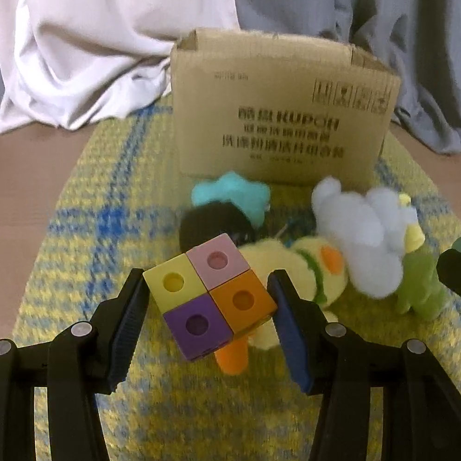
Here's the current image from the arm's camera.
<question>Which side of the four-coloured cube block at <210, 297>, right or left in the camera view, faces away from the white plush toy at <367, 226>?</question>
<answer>left</answer>
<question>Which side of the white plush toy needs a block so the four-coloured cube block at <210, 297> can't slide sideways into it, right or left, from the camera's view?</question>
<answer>left</answer>
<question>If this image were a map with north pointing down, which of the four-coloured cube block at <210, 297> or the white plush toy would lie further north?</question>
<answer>the four-coloured cube block</answer>
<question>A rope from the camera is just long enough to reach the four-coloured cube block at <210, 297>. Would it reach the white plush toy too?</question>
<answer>no</answer>
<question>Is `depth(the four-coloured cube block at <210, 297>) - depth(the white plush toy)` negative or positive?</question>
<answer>negative</answer>
